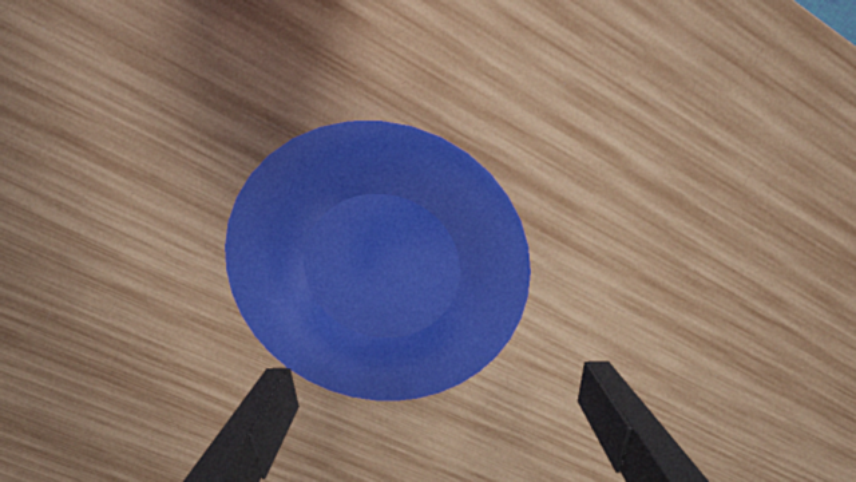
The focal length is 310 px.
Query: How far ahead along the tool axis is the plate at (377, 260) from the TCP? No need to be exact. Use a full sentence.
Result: Along the tool axis, the plate sits beyond the tool tip by 60mm.
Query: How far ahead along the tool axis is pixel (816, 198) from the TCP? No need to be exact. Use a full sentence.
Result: Along the tool axis, pixel (816, 198) sits beyond the tool tip by 58mm.
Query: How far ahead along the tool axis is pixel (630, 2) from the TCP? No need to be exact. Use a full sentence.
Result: Along the tool axis, pixel (630, 2) sits beyond the tool tip by 63mm.
